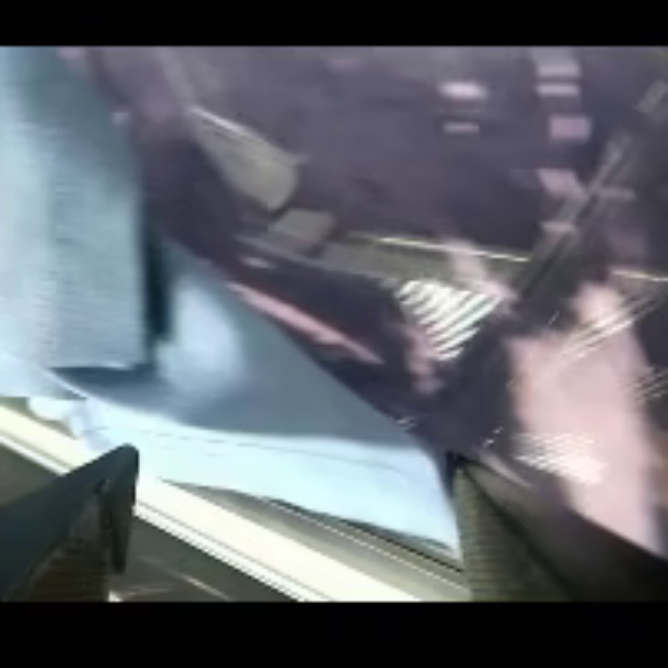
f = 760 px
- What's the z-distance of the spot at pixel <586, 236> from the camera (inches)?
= 5.2
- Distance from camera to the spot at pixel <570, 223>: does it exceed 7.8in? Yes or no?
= No
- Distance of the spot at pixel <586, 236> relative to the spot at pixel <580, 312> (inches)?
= 0.6
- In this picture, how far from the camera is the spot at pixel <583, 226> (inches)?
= 5.2
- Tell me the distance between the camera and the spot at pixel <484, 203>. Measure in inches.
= 5.5
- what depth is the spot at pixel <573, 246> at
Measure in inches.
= 5.3
